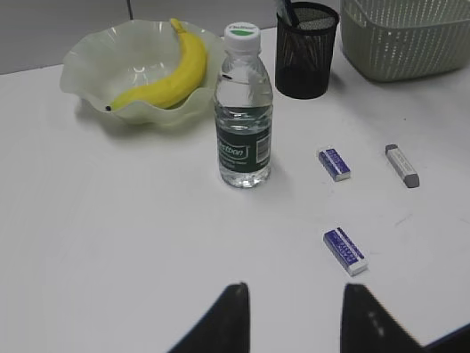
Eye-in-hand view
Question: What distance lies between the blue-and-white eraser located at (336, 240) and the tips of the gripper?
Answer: ~31.5 cm

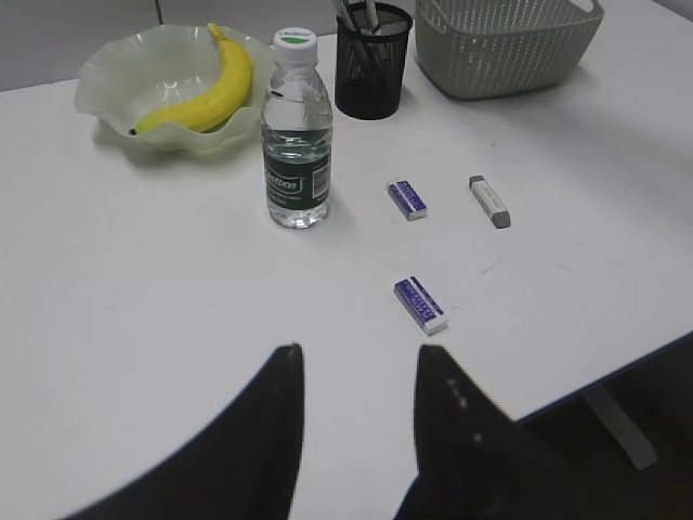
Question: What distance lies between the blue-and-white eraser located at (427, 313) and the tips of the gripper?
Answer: ~30.6 cm

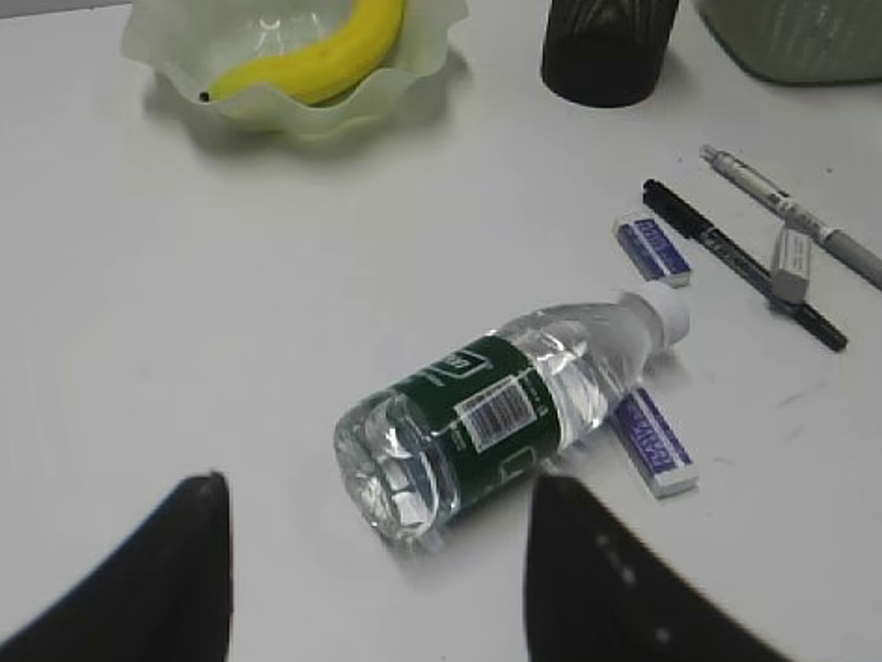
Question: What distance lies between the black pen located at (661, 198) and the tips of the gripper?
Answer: ~44.5 cm

